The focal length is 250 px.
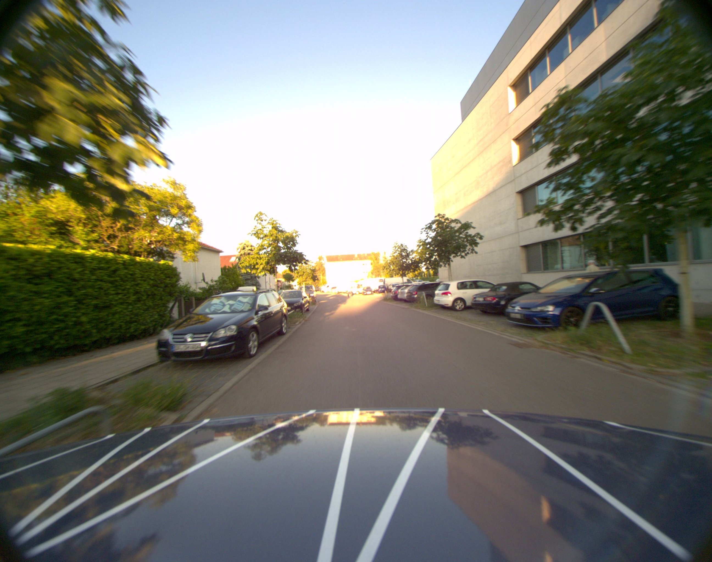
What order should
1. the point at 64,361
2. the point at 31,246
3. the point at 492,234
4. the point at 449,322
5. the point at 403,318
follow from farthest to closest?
the point at 492,234
the point at 403,318
the point at 449,322
the point at 31,246
the point at 64,361

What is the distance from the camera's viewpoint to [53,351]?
18.1 feet

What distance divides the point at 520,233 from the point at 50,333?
2055 cm

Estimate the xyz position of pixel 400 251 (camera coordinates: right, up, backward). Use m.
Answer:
(4.13, 3.09, -23.75)

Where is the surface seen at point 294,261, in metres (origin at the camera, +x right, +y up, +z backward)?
(-2.76, 0.96, -10.97)

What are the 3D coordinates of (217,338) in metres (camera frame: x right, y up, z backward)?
(-2.66, -1.04, -4.76)

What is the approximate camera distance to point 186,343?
183 inches

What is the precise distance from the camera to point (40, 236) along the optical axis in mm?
7189

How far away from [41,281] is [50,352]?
63.5 inches

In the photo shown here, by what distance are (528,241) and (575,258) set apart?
158ft

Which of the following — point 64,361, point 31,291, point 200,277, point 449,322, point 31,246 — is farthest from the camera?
point 200,277

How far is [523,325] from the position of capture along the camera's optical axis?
7.02 m

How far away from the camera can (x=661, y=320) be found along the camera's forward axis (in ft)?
21.2

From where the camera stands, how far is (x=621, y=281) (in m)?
5.50

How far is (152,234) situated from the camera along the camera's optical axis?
10447 mm

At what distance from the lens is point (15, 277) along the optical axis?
4764 millimetres

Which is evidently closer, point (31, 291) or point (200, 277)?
point (31, 291)

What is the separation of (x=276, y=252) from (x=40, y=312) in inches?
255

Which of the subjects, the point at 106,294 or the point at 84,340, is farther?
the point at 106,294

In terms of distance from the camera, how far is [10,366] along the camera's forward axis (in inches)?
198

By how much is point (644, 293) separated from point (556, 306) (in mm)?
2275

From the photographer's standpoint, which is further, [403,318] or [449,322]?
[403,318]

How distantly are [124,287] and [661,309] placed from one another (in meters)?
14.3
